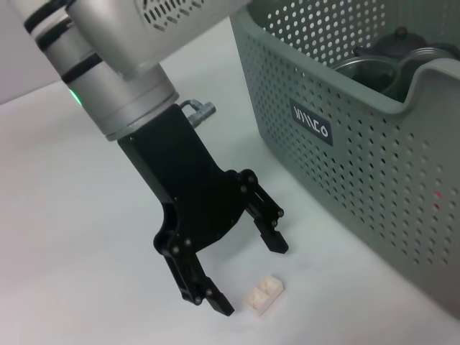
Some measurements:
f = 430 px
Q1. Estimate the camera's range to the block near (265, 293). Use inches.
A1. 13

